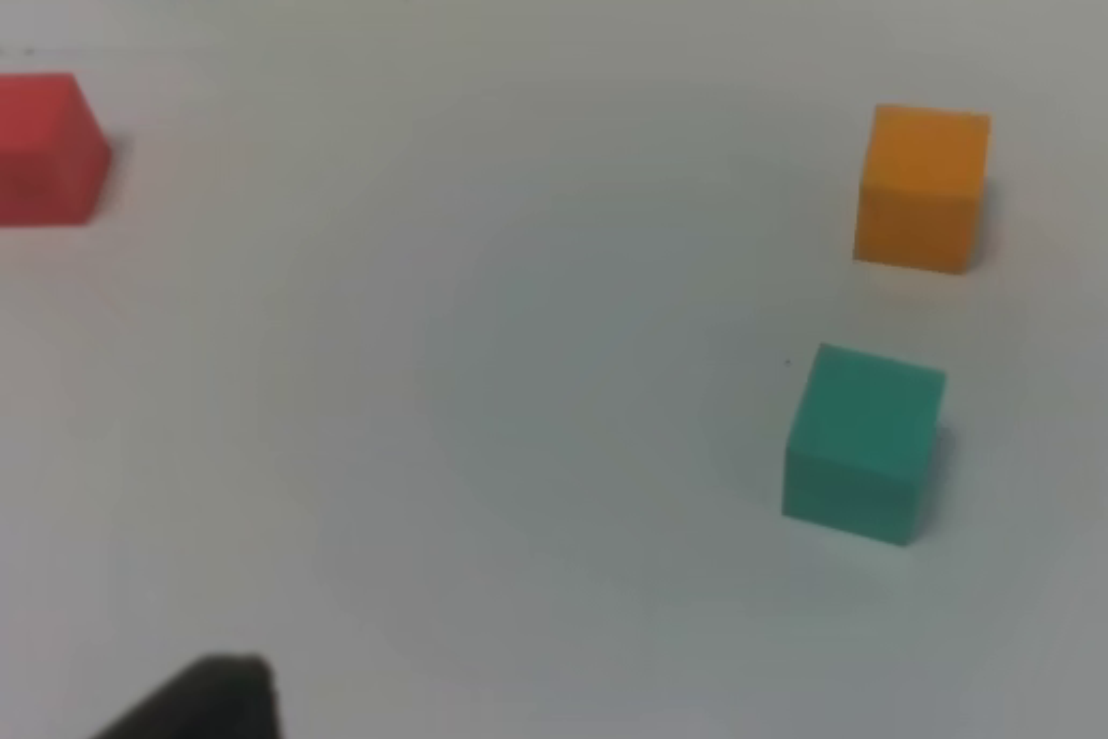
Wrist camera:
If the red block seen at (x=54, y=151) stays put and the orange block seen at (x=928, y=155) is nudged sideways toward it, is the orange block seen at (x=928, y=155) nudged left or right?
left
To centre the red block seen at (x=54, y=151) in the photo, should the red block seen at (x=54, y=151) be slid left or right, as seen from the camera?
right
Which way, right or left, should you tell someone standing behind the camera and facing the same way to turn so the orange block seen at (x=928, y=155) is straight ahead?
right
